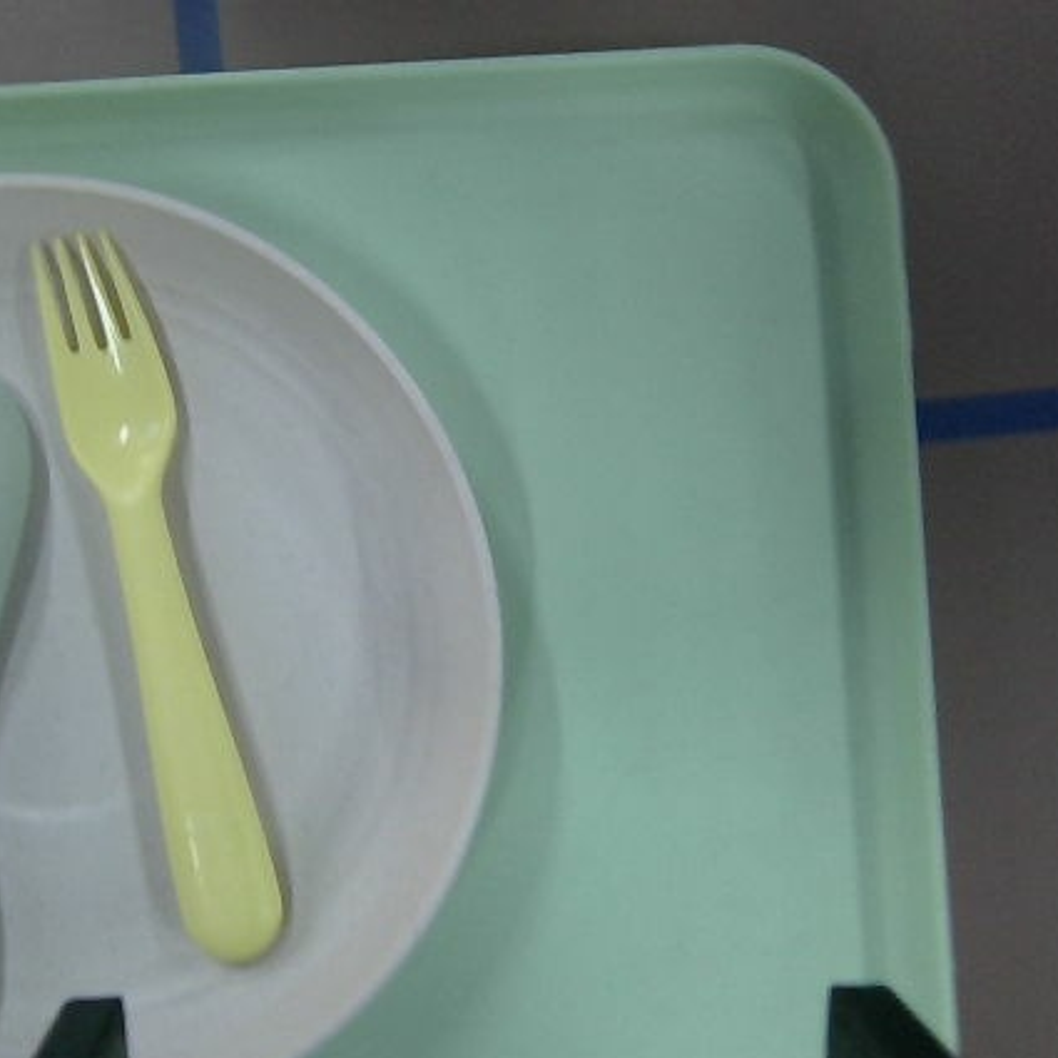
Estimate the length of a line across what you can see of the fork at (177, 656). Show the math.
Actual size ≈ 16.6 cm
Endpoints: (75, 235), (251, 958)
Size in the image = √((251 - 75)² + (958 - 235)²) = 744 px
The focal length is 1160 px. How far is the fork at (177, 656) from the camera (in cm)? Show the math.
Distance = focal length × actual size / size in the image = 1160 × 16.6 / 744 = 25.9 cm
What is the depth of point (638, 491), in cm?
26.9
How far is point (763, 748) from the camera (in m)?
0.267
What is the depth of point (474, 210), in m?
0.271
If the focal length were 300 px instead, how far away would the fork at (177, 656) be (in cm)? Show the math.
Distance = focal length × actual size / size in the image = 300 × 16.6 / 744 = 6.7 cm
